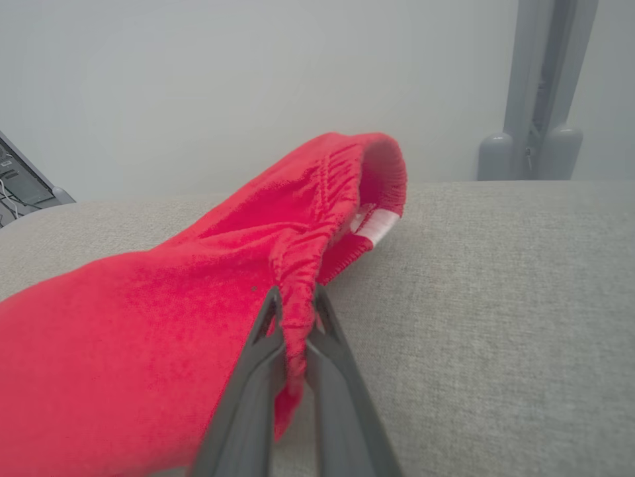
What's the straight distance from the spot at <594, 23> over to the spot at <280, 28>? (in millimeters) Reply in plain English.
Between the spot at <594, 23> and the spot at <280, 28>, the distance is 333 millimeters.

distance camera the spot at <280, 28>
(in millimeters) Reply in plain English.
The z-distance from the camera to the spot at <280, 28> is 415 millimeters.

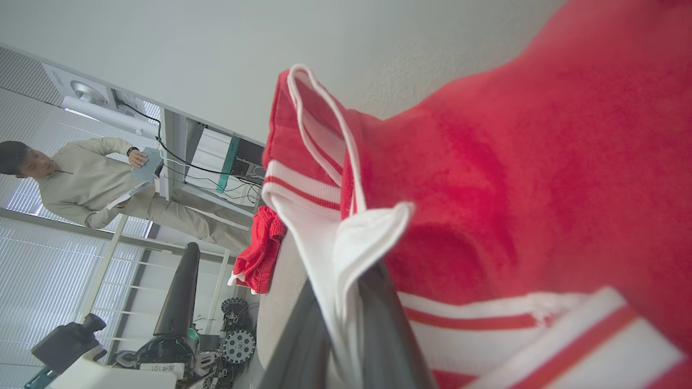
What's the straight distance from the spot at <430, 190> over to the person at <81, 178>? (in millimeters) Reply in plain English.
Between the spot at <430, 190> and the person at <81, 178>, the distance is 2149 millimeters.

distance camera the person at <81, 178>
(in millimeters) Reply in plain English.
The z-distance from the camera to the person at <81, 178> is 1538 millimeters.

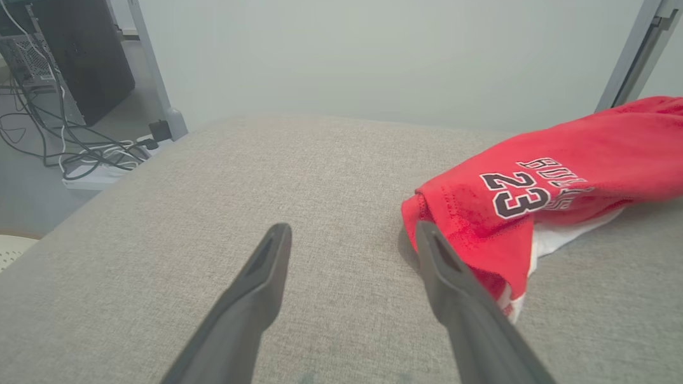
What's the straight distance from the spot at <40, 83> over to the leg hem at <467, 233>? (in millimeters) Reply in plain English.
Between the spot at <40, 83> and the leg hem at <467, 233>, the distance is 1631 millimeters.

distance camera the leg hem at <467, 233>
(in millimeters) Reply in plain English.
The z-distance from the camera to the leg hem at <467, 233> is 188 millimeters.

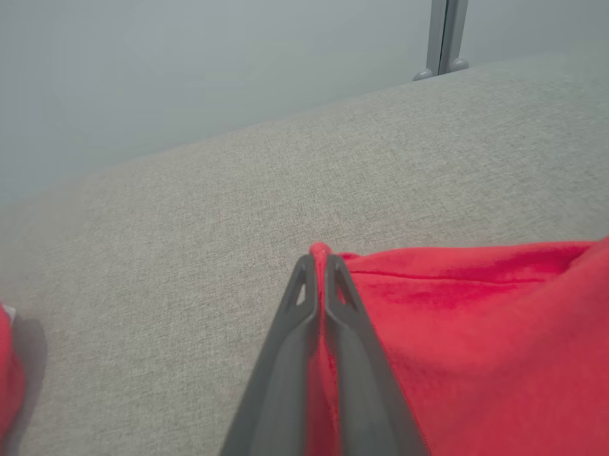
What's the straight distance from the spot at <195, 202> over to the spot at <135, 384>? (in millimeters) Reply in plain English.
Between the spot at <195, 202> and the spot at <135, 384>, the distance is 120 millimeters.

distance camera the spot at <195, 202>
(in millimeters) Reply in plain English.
The z-distance from the camera to the spot at <195, 202> is 222 millimeters.

